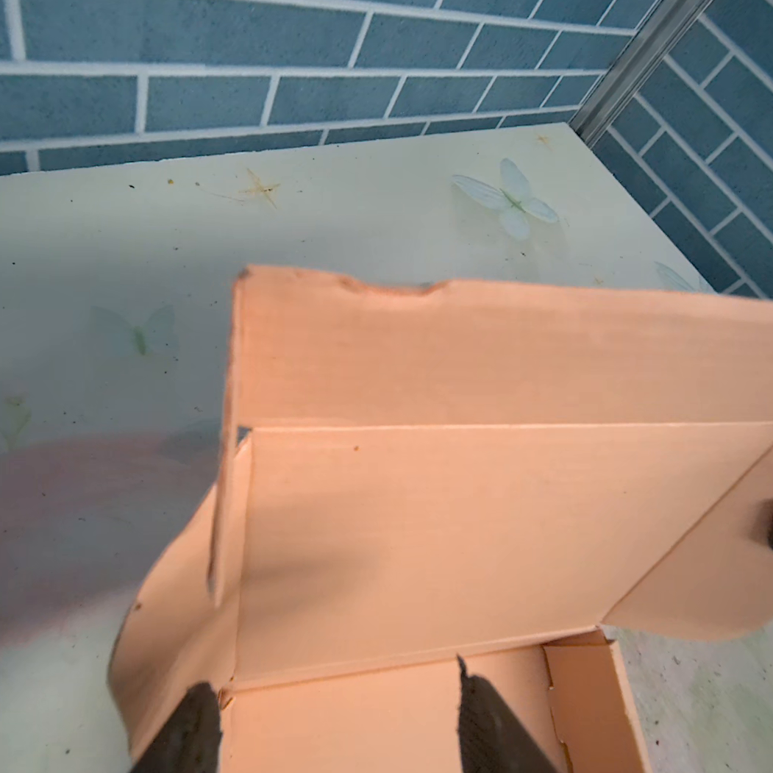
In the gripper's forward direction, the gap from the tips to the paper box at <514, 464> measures 3.8 cm.
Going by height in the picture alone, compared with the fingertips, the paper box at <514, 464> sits higher.
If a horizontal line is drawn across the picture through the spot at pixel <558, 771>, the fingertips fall above it.
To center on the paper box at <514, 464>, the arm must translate right.
